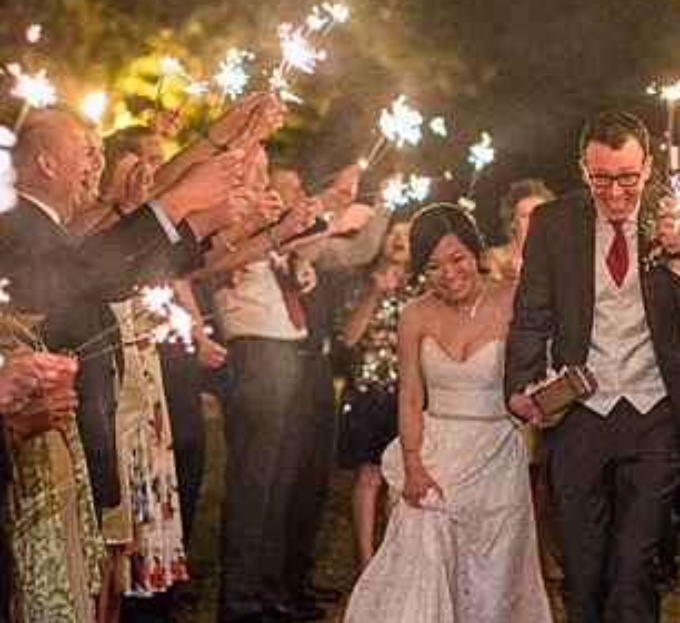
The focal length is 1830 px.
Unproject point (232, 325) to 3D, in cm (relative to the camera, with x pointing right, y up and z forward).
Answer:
(-58, -8, 990)

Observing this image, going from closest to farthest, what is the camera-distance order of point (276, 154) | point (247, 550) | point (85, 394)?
point (85, 394), point (247, 550), point (276, 154)

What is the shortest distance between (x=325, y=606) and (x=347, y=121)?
13735 mm

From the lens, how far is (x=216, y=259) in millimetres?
8038

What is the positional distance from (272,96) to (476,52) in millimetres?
17820

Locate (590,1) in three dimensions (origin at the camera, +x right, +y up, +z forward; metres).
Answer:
(3.42, 4.25, 24.91)

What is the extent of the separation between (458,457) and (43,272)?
2337mm

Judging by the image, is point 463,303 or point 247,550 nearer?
point 463,303

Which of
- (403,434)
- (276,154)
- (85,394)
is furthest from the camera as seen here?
(276,154)

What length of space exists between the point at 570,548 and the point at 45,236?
2526mm

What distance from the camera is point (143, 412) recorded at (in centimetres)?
762

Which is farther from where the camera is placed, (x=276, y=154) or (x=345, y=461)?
(x=276, y=154)

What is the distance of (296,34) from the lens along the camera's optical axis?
5944 millimetres

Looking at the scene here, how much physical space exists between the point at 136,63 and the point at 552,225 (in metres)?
12.0

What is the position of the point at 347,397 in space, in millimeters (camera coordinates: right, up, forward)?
(45, -488, 10438)

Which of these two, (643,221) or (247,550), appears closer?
(643,221)

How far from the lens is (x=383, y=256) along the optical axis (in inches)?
418

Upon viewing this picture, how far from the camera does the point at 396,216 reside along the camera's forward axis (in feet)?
37.6

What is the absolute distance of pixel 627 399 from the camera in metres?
7.16

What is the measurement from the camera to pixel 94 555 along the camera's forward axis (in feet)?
19.6

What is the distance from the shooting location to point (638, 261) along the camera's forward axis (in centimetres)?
729

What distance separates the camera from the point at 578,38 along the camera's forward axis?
25014 millimetres

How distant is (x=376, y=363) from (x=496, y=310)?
104 inches
